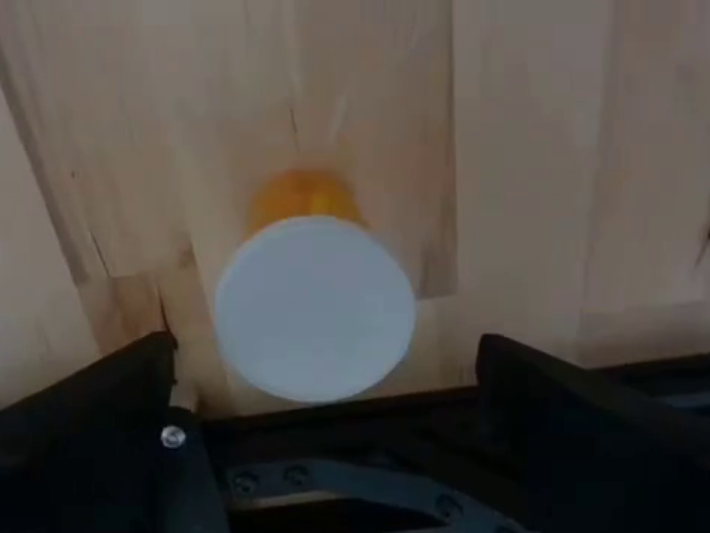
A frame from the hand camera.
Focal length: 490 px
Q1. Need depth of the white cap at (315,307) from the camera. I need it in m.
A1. 0.12 m

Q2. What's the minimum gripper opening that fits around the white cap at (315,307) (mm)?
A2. 47 mm

